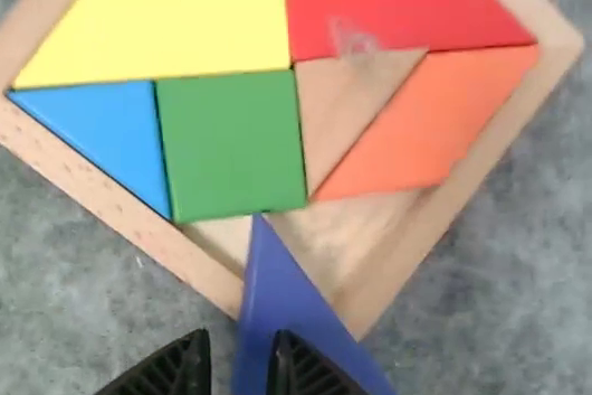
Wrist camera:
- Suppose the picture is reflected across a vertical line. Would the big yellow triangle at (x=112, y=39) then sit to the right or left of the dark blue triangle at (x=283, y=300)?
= right
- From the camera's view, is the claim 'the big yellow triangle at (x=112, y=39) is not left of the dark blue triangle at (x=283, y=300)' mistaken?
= yes
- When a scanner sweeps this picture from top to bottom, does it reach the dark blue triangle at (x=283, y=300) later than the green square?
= yes
